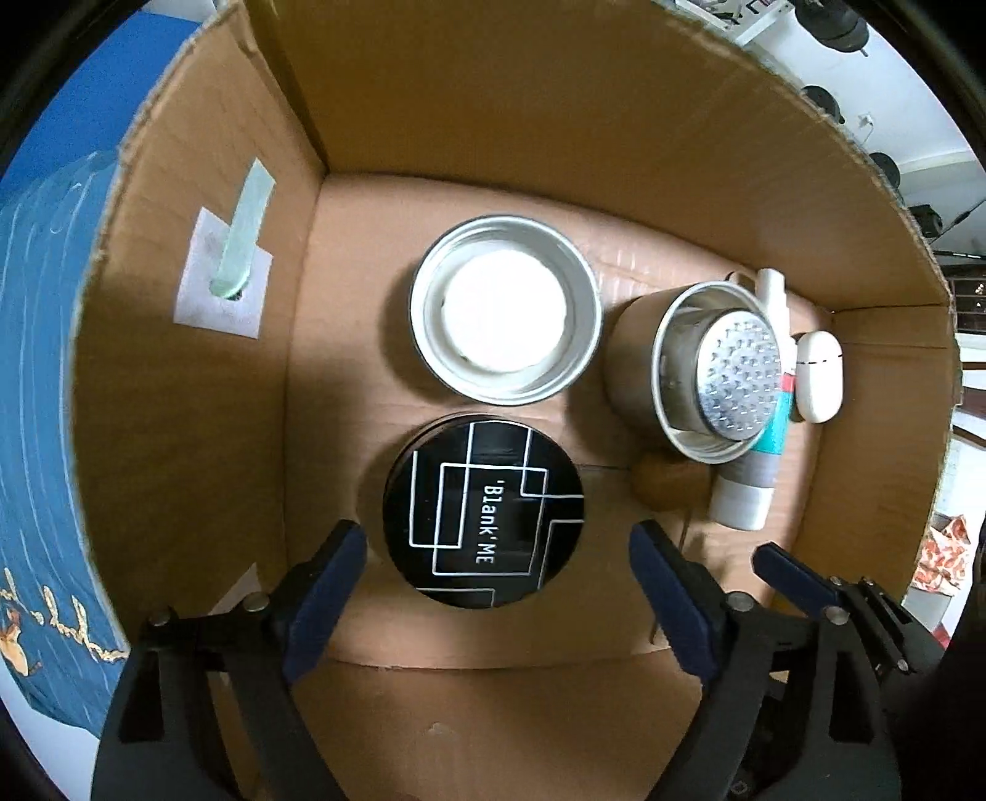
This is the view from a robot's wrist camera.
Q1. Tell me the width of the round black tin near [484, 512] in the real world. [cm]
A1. 6.9 centimetres

